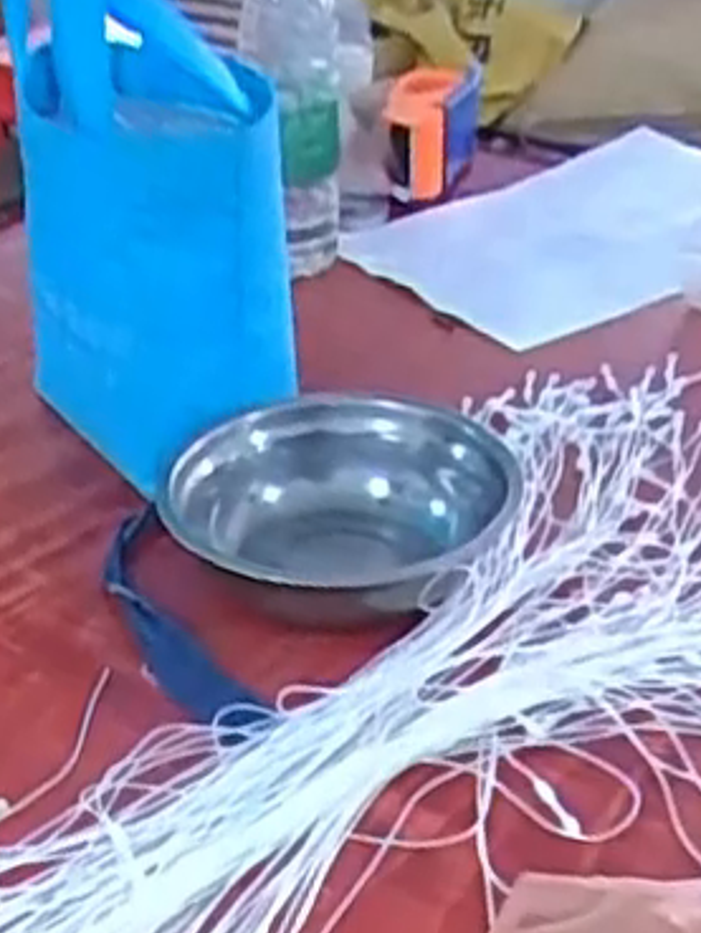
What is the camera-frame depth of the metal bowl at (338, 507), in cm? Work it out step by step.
Edge pixels: (158, 495), (509, 516)
True size across the line of sight ≈ 16.4 cm
Size in pixels = √((509 − 158)² + (516 − 495)²) = 352 px
Focal length ≈ 1440 px
Distance = focal length × true size ÷ size in pixels = 1440 × 16.4 ÷ 352 = 67.1 cm
